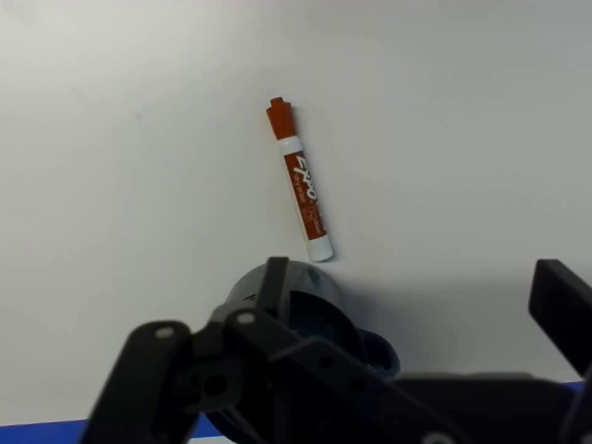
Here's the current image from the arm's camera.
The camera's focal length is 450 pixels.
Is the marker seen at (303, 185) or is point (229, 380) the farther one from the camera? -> the marker seen at (303, 185)
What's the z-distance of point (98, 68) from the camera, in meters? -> approximately 0.330 m
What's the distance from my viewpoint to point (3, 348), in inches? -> approximately 14.4 in
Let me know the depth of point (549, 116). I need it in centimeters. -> approximately 33.4 cm
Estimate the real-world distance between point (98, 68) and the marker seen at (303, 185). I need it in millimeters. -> approximately 167 mm
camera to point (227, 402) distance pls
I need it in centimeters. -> approximately 11.7 cm
